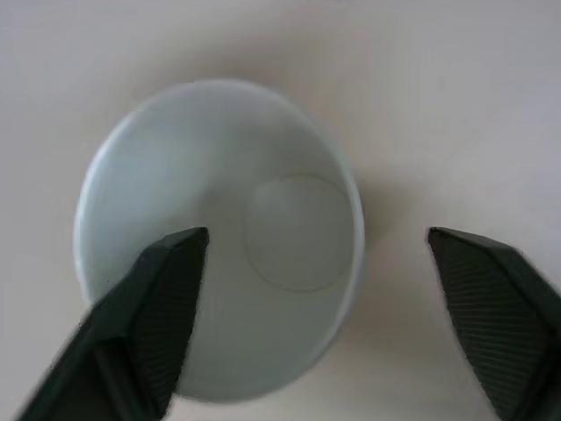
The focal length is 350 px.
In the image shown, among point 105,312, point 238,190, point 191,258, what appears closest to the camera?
point 105,312

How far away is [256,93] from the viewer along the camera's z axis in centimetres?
8.9

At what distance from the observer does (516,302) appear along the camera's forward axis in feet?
0.216

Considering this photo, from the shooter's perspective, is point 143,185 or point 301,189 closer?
point 143,185

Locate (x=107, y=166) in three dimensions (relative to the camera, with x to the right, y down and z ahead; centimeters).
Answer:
(-4.6, -1.2, 9.2)

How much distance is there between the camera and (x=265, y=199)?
0.471ft

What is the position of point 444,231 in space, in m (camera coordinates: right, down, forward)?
(0.045, 0.006, 0.096)

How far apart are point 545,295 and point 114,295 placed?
79 mm

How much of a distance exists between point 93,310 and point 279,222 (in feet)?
0.315

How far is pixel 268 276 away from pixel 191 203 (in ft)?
0.146

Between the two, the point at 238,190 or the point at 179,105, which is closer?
the point at 179,105

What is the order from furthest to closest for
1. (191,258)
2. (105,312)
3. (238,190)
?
(238,190), (191,258), (105,312)

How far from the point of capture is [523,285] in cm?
6.6

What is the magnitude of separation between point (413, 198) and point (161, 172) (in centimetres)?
9.7

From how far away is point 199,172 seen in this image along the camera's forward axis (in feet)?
0.372

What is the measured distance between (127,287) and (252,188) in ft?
0.252

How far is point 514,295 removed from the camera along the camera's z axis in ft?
0.217

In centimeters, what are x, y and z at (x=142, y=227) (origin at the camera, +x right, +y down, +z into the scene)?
(-4.0, 0.5, 10.0)

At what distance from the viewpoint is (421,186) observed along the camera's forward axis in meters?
0.142

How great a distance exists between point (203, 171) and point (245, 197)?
2.6 centimetres

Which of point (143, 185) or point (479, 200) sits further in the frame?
point (479, 200)

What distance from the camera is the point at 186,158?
0.348 feet

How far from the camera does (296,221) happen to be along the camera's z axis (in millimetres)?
150
